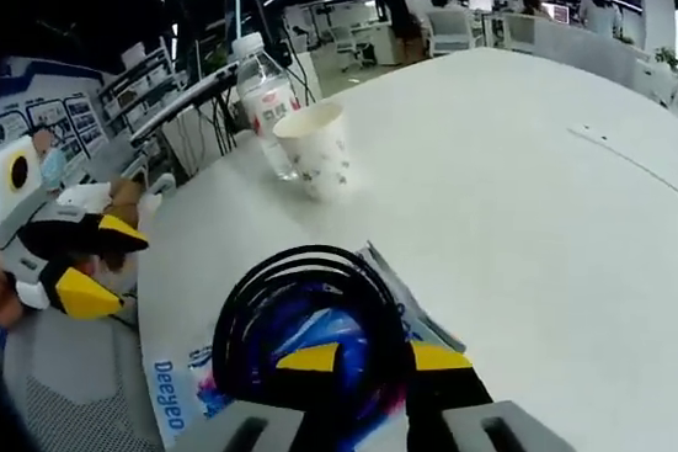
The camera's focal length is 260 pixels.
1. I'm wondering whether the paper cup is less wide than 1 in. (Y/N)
N.
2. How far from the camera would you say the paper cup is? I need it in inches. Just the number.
7.6
